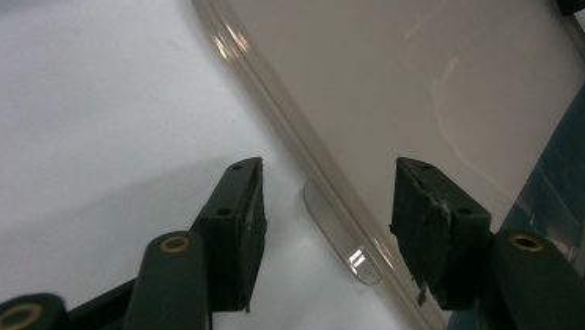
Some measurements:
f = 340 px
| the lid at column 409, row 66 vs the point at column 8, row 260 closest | point at column 8, row 260 |
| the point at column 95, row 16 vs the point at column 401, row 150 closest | point at column 95, row 16 |
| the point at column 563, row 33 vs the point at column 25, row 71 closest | point at column 25, row 71 |
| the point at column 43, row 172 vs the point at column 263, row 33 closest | point at column 43, row 172 |
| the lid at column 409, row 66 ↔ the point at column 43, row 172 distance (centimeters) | 16 |
